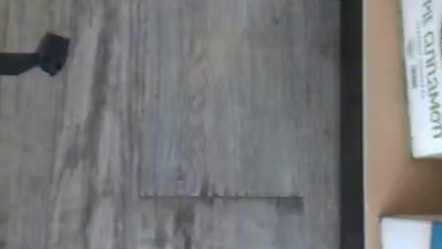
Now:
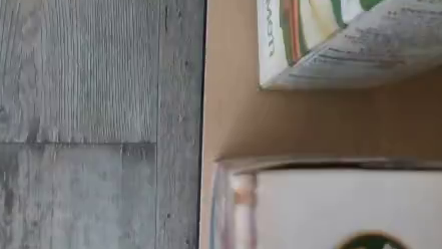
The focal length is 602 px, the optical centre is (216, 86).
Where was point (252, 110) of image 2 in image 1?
[405, 176]
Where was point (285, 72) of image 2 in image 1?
out of view
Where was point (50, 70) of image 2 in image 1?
[216, 137]
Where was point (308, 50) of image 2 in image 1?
out of view
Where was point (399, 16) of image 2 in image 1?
out of view
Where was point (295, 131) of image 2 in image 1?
[440, 192]
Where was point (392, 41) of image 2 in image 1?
out of view
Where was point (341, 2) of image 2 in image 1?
out of view
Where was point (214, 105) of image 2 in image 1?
[375, 172]
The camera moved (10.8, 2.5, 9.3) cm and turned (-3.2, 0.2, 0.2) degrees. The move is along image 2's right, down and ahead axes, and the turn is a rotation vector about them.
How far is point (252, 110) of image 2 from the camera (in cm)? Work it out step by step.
Same point in image 1: (405, 176)
Lens distortion: small
Without the rotation = (405, 176) rotated by (3.2, -0.2, -0.2) degrees = (402, 141)
Shift in x = 402 - 252 = 150 px
Pixels from centre = 402 - 216 = 186 px
Depth = (focal length × move right - pixels from centre × move ahead) / shift = (602 × 10.8 - 186 × 9.3) / 150 = (6501.6 - 1729.8) / 150 = 4771.8 / 150 = 31.8 cm
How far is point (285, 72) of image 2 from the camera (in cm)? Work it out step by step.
Same point in image 1: out of view, so can't triangulate
Estimated depth ≈ 26.5 cm
